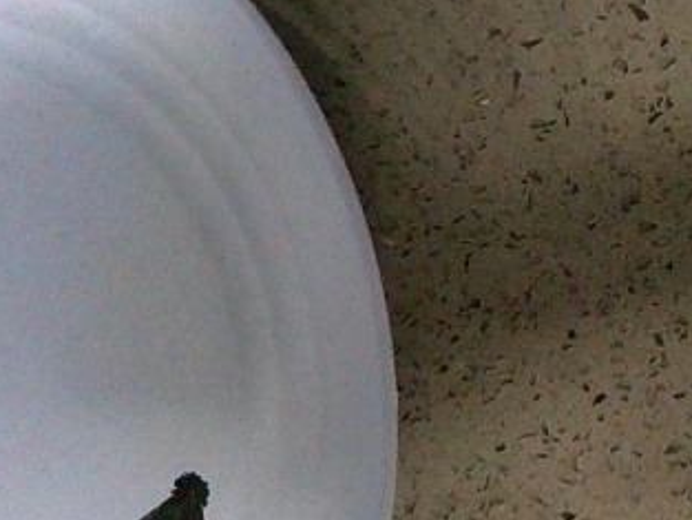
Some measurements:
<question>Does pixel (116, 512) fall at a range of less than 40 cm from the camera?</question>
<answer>Yes.</answer>
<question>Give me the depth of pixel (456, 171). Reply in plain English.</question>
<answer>Seen from the camera, pixel (456, 171) lies at a depth of 16.4 cm.</answer>
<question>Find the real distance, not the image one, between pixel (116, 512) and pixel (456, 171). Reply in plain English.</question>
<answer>The distance of pixel (116, 512) from pixel (456, 171) is about 9.3 cm.</answer>
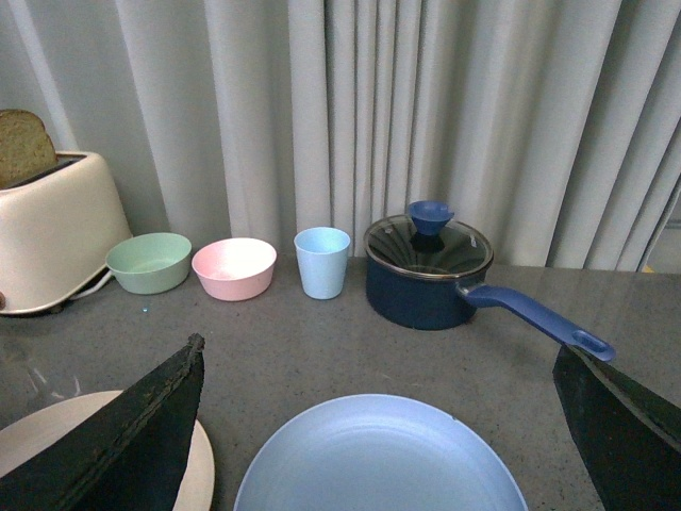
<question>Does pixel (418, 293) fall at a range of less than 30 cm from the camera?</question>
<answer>No.</answer>
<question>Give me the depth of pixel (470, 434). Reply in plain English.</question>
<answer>Seen from the camera, pixel (470, 434) lies at a depth of 37.5 cm.</answer>
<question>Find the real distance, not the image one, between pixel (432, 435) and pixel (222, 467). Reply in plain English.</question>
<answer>The distance of pixel (432, 435) from pixel (222, 467) is about 19.2 cm.</answer>
